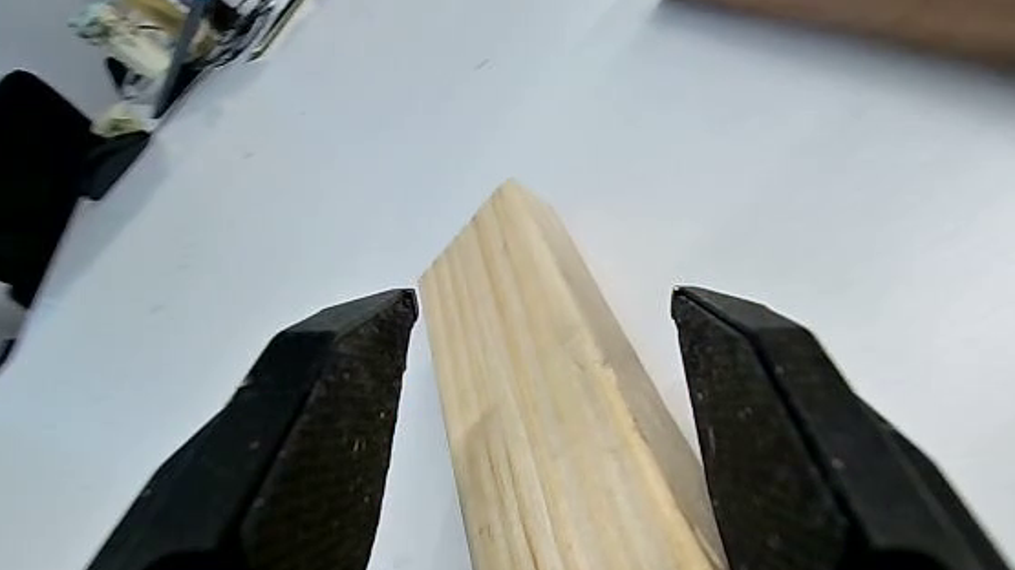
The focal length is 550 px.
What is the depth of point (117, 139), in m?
0.66
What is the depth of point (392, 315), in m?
0.10
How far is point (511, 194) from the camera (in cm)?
15.1
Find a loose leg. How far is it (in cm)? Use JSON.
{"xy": [556, 490], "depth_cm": 9.6}
